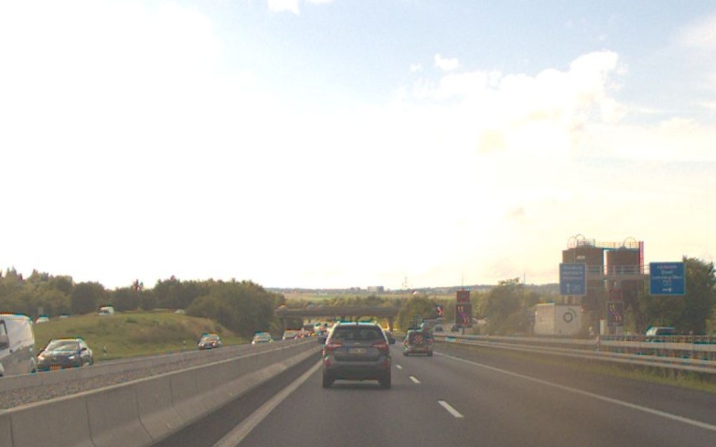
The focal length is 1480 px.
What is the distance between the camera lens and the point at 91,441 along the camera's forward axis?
620 inches

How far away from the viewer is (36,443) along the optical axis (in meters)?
13.1

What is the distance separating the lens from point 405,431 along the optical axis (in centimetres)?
2239

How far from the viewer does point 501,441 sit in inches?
795

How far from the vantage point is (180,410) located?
22913 mm

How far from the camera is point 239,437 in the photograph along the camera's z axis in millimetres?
20841
